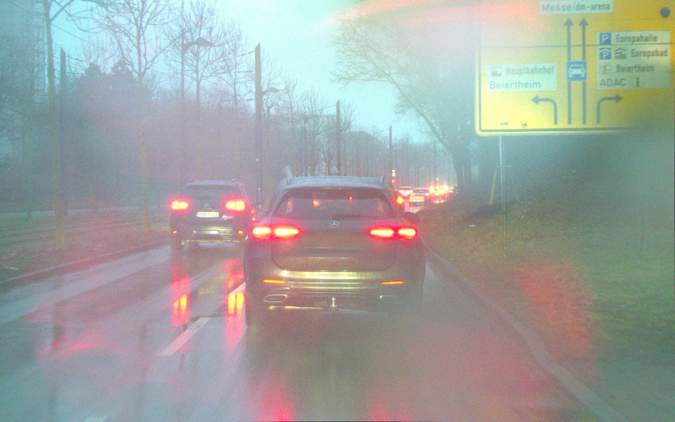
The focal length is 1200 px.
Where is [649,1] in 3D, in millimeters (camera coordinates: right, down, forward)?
(5311, -3452, 20388)

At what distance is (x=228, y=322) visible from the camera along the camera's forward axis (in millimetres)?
11388

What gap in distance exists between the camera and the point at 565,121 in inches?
813

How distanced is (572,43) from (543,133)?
1.59m

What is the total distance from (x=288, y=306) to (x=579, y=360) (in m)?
2.76

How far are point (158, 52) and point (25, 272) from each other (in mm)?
16089

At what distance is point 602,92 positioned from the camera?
67.3 ft

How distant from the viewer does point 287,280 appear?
1147 centimetres

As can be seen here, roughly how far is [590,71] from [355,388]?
35.6 feet

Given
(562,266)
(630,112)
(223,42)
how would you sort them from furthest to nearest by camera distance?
(223,42)
(630,112)
(562,266)

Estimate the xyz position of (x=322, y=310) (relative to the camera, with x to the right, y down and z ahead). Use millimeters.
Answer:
(-119, 982, 11450)

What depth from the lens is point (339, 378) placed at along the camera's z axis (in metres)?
11.4

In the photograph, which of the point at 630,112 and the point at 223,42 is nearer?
the point at 630,112

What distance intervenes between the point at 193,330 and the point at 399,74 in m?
10.5

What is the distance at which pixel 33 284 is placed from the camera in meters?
18.1

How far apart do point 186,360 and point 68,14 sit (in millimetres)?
15252

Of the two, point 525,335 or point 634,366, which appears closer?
point 634,366

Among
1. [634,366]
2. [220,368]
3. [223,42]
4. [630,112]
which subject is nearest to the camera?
[634,366]

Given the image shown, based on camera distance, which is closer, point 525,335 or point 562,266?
point 525,335

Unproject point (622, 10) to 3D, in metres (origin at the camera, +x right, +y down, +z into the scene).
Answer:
(4.87, -3.31, 20.45)

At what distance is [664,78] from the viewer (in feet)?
66.9

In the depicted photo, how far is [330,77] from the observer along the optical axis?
2103 centimetres

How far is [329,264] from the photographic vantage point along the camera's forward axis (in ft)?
37.8
